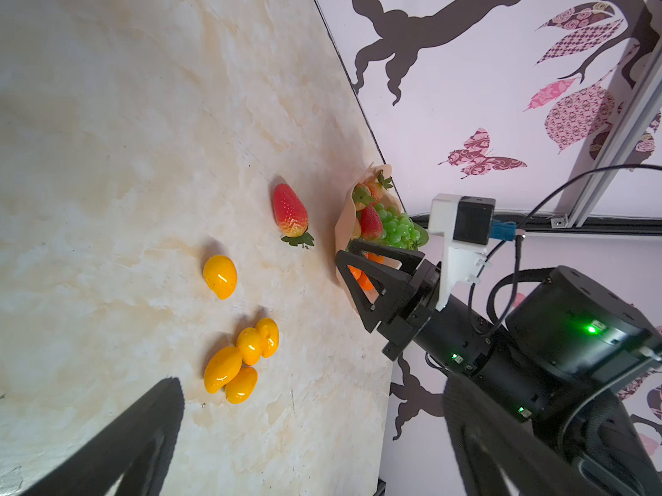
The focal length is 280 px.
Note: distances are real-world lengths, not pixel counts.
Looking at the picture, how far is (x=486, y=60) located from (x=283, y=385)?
57.2 centimetres

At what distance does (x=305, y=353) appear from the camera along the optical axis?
392mm

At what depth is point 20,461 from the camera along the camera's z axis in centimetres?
13.8

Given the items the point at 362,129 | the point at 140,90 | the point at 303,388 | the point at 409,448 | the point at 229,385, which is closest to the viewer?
the point at 140,90

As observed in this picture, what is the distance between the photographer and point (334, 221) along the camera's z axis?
455 mm

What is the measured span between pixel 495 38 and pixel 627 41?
182mm

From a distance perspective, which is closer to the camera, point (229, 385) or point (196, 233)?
point (196, 233)

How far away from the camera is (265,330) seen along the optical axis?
288 millimetres

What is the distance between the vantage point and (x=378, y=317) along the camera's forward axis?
27.1cm

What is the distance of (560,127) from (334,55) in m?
0.488

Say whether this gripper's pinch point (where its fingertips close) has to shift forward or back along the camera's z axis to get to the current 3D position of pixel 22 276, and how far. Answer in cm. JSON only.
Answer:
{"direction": "forward", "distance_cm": 3.6}

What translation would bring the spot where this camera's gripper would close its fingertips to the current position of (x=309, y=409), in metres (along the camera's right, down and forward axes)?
(-0.026, 0.174, 0.316)

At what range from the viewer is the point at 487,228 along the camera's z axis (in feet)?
0.734

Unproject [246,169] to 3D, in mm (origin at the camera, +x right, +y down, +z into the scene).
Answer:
(-87, -74, 272)

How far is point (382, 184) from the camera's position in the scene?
0.464 metres

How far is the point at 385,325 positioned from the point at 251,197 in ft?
0.582

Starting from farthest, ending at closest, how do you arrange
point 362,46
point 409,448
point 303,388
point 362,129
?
point 409,448 > point 362,129 > point 362,46 > point 303,388

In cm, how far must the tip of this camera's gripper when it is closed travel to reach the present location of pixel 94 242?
16.1

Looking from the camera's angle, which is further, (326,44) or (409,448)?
(409,448)

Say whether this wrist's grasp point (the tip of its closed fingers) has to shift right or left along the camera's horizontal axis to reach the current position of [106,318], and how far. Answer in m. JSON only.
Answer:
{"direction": "left", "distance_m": 0.137}

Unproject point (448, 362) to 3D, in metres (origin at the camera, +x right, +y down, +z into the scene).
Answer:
(0.102, 0.095, 0.258)

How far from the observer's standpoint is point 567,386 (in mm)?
230

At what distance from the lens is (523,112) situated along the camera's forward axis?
56.6 centimetres

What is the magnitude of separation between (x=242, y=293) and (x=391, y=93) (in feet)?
1.571

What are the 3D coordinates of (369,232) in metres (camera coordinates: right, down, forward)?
(0.056, -0.022, 0.433)

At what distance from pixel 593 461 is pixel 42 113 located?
0.399 metres

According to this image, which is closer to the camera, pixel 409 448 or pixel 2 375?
pixel 2 375
